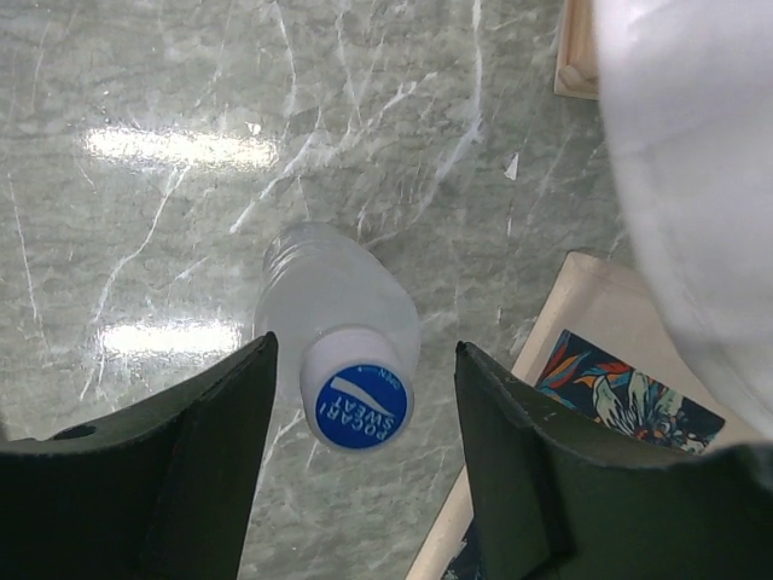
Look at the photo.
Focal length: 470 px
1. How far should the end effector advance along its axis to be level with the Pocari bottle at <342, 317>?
Around 0.7 cm to go.
